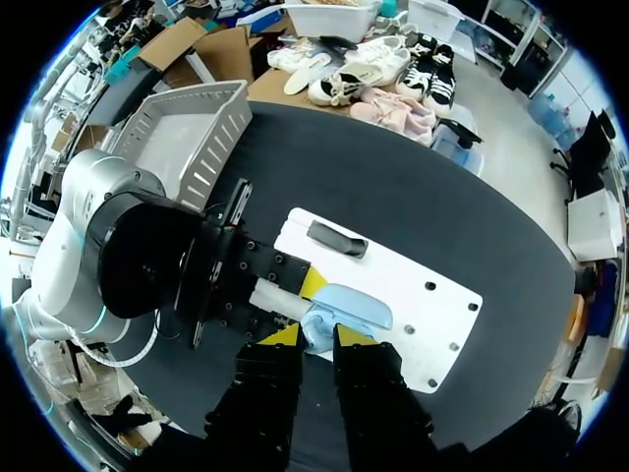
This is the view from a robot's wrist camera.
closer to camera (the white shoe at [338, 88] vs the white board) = the white board
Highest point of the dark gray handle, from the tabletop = 0.044 meters
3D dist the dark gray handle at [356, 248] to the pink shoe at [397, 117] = 0.438 meters
